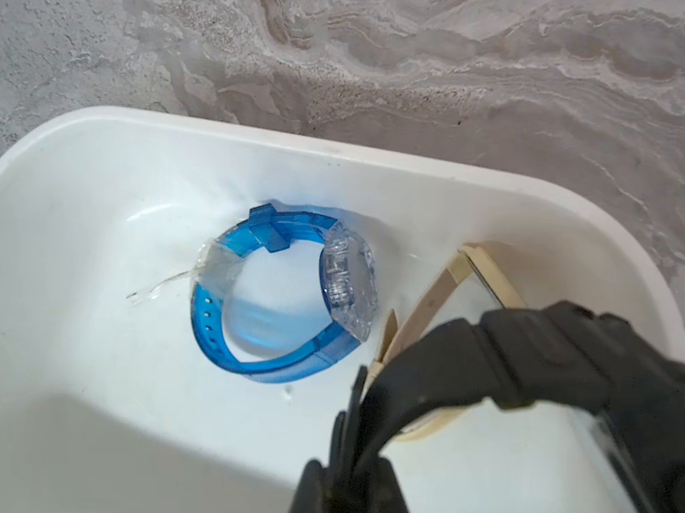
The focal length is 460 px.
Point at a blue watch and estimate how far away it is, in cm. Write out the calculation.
Location: (275, 229)
Opposite edges: (194, 279), (376, 314)
Size in pixels = √((376 - 194)² + (314 - 279)²) = 185 px
Physical size ≈ 8.0 cm
Depth = focal length · physical size / size in pixels = 460 · 8.0 / 185 = 19.9 cm
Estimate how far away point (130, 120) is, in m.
0.185
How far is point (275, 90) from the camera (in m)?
0.250
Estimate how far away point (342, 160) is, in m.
0.164
